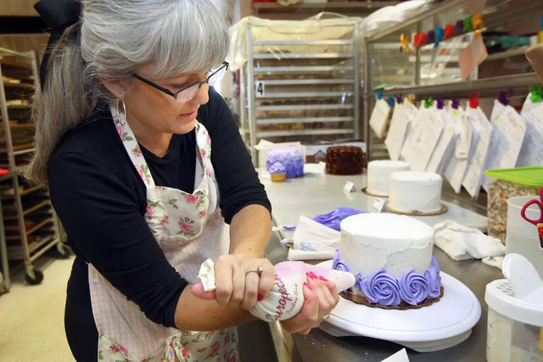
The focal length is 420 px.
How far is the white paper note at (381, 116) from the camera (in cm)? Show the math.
Edge pixels: (384, 99), (375, 134)
Actual size ≈ 20.2 cm
Apparent size = √((384 - 375)² + (134 - 99)²) = 36 px
Distance from the camera = focal length × actual size / apparent size = 420 × 20.2 / 36 = 235.7 cm
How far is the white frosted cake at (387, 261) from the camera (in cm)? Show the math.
Edge pixels: (332, 267), (439, 267)
Actual size ≈ 20.8 cm
Apparent size = 439 - 332 = 107 px
Distance from the camera = focal length × actual size / apparent size = 420 × 20.8 / 107 = 81.6 cm
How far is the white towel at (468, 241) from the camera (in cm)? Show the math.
Edge pixels: (432, 228), (505, 251)
Actual size ≈ 20.5 cm
Apparent size = √((505 - 432)² + (251 - 228)²) = 77 px
Distance from the camera = focal length × actual size / apparent size = 420 × 20.5 / 77 = 111.8 cm
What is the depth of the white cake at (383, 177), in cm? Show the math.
Edge pixels: (367, 169), (409, 169)
Actual size ≈ 18.0 cm
Apparent size = 409 - 367 = 42 px
Distance from the camera = focal length × actual size / apparent size = 420 × 18.0 / 42 = 180.0 cm
